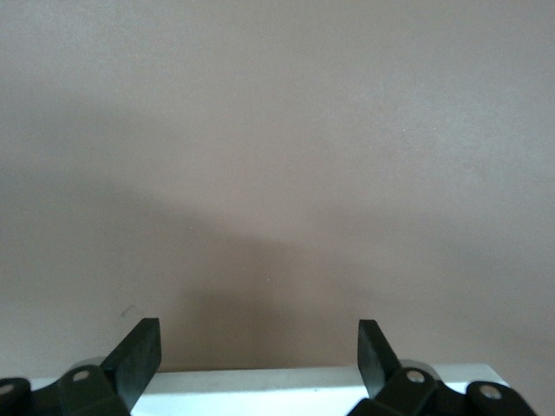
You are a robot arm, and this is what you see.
Q: Need depth of the surface at 447,83 from the camera.
a) 14.8 cm
b) 7.0 cm
c) 31.2 cm
d) 3.3 cm
A: c
Q: Could you check if the surface at 290,183 is closer to the camera than 60 cm?
a) Yes
b) No
A: a
Q: Say which is nearer to the lens: the surface at 408,282 or the surface at 41,139.
a) the surface at 408,282
b) the surface at 41,139
A: b
